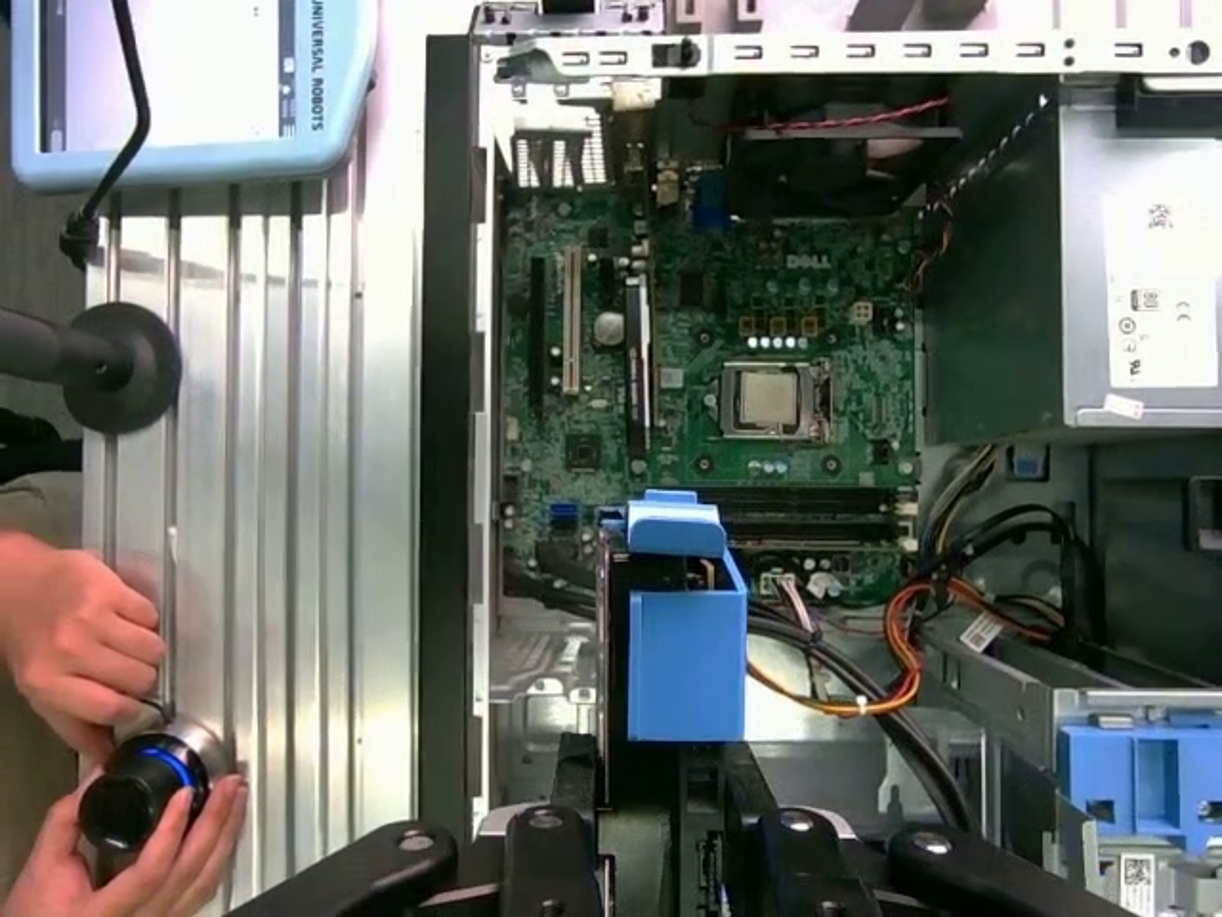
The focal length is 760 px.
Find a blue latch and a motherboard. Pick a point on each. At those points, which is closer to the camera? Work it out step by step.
Blue latch: at (684, 631), depth ≈ 12.5 cm
Motherboard: at (728, 362), depth ≈ 44.4 cm
Compare the depths: 12.5 < 44.4
Closer to the camera: blue latch
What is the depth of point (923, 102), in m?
0.308
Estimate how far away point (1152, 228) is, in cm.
30.3
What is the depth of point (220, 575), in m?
0.473
